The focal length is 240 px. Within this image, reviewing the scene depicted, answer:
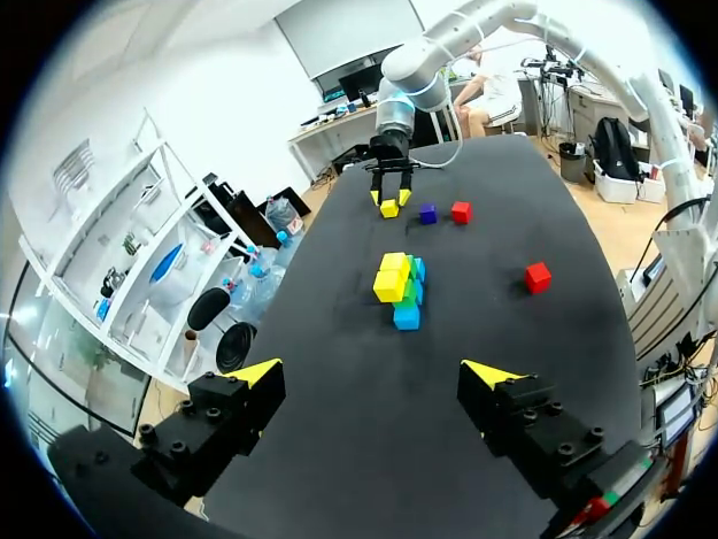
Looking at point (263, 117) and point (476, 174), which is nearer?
point (476, 174)

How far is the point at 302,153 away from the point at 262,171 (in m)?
0.745

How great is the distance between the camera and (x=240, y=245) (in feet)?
5.818

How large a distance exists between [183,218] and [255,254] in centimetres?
84.8

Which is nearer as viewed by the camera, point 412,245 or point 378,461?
point 378,461

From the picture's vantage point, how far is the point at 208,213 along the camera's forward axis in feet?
5.539

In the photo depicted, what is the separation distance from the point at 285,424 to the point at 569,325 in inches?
17.51

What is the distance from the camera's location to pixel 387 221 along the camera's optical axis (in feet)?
1.793

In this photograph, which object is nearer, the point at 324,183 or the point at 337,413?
the point at 337,413

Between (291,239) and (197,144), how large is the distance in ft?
4.820

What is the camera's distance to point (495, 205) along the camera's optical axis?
0.435 m

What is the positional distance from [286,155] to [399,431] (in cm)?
301.1

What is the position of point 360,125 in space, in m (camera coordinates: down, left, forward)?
(-1.993, 0.004, 2.937)

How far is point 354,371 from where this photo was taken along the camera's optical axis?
335mm

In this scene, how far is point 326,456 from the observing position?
0.843 ft

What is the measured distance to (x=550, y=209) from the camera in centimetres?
36.1

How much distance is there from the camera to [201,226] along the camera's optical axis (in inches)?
67.34

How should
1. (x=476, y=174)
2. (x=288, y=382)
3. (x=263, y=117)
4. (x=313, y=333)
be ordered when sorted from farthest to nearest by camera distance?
(x=263, y=117) → (x=476, y=174) → (x=313, y=333) → (x=288, y=382)

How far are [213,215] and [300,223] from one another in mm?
838

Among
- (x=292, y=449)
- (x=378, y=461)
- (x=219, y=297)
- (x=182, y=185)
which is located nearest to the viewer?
(x=378, y=461)

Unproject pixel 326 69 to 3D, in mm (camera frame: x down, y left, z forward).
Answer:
(-2823, 491, 2530)

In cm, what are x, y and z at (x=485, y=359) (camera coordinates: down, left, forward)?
(11.5, -16.1, 26.5)

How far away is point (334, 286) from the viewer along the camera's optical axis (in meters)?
0.475
